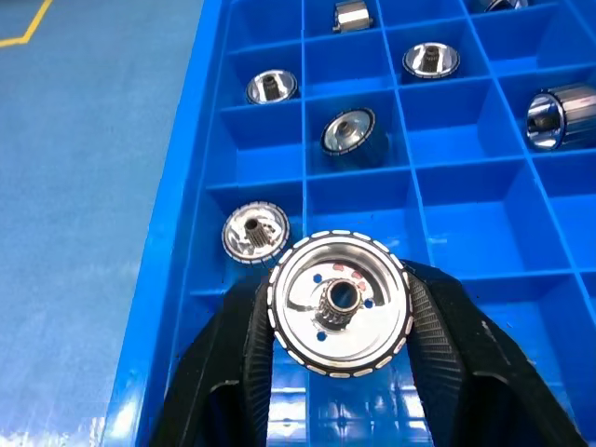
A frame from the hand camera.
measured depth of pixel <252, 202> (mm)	181
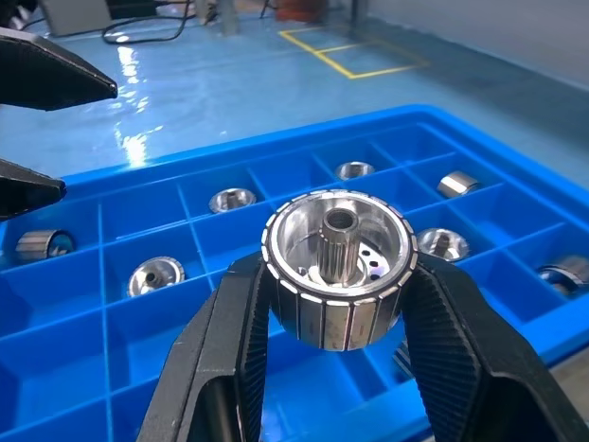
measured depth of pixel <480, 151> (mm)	275
